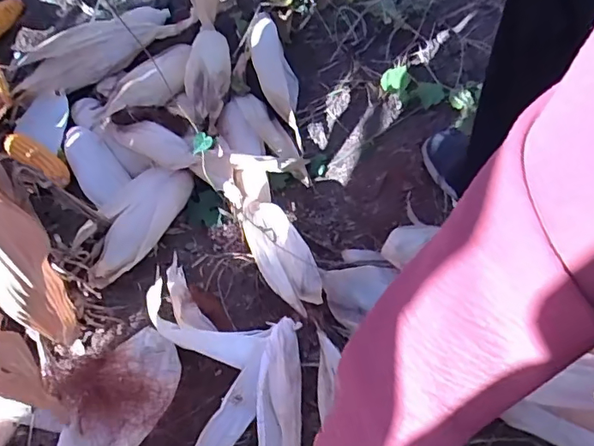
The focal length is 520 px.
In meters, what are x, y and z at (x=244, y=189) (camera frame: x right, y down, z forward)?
(-0.079, -0.049, 0.769)

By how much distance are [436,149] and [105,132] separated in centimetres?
49.5

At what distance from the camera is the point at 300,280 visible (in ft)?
2.151

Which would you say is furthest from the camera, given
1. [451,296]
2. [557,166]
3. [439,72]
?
[439,72]

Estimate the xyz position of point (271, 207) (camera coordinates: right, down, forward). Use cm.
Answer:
(-3.6, -2.2, 71.5)

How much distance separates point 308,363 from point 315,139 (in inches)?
14.84

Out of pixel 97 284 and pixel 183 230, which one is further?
pixel 183 230

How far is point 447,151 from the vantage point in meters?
0.750

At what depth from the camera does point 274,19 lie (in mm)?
859

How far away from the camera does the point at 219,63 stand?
788 millimetres

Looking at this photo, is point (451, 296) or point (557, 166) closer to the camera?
point (557, 166)

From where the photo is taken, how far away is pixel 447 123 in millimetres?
808

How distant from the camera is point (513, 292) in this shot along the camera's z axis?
0.893 ft

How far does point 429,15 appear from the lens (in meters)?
0.891

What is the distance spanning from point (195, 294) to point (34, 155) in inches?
12.80

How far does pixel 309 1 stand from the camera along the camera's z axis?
87.9 cm

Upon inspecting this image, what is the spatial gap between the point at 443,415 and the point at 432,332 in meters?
0.054

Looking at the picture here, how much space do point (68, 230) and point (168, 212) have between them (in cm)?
14.6

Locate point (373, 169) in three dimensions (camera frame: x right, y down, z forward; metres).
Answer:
(0.115, -0.081, 0.786)

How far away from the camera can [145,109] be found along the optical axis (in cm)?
77.7

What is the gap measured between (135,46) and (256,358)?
1.933 ft

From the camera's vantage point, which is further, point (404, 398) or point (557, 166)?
point (404, 398)

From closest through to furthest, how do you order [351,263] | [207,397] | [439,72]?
[207,397] → [351,263] → [439,72]
